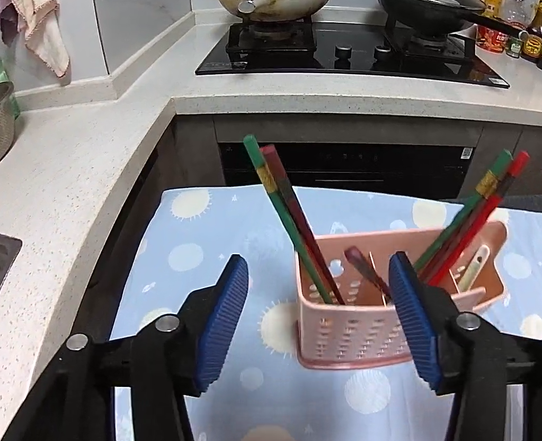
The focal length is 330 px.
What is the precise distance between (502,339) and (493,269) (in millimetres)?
238

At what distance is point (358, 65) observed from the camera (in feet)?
2.134

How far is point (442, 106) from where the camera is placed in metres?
0.552

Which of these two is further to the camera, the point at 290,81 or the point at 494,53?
the point at 494,53

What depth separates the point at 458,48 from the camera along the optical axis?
69.8 centimetres

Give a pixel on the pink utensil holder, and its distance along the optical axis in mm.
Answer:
(358, 333), 238 mm

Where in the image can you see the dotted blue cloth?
(220, 253)

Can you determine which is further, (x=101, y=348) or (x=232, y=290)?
(x=232, y=290)

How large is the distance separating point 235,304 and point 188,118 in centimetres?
59.5

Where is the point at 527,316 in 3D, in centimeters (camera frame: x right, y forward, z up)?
(31.1, 30.4, -13.6)

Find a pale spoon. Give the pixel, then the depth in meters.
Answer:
(472, 264), 0.271 meters

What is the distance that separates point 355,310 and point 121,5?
73.4 cm

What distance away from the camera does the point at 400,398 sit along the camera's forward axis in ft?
0.902

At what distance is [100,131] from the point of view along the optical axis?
1.727ft

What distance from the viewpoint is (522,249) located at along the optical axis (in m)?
0.367

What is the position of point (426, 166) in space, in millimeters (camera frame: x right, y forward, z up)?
(358, 686, 119)

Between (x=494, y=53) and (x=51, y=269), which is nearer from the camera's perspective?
(x=51, y=269)

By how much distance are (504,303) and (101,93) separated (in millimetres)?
798

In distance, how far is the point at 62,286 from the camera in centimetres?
31.3

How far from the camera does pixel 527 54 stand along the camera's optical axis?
73.6 cm

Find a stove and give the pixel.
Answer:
(353, 52)
